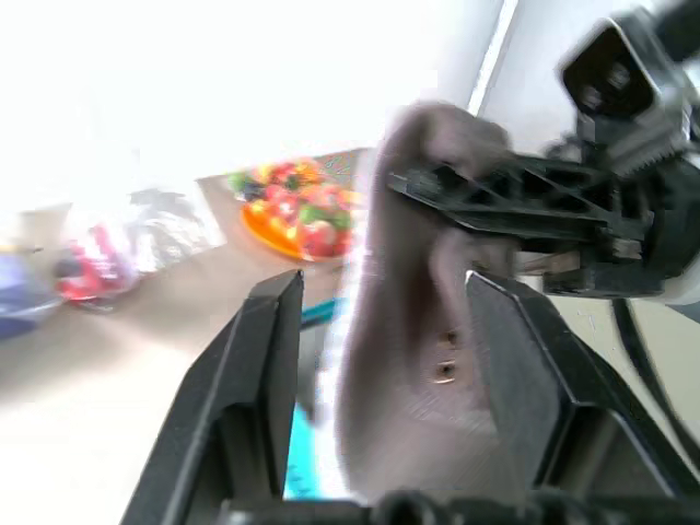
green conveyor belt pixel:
not in the image
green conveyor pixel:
green conveyor not visible
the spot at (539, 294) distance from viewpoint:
0.082 meters
